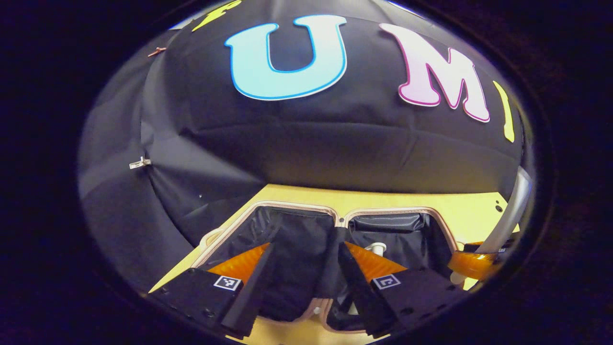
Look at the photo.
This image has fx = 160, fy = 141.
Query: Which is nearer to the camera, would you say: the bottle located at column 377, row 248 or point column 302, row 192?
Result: bottle located at column 377, row 248
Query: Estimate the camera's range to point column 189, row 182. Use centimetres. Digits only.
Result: 48.7
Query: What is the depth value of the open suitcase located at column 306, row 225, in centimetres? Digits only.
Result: 33.5
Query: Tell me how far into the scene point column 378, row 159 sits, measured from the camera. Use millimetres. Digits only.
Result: 377
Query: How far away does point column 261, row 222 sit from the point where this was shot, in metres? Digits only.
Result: 0.350
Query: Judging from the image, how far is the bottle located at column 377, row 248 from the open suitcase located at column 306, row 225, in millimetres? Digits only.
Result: 165
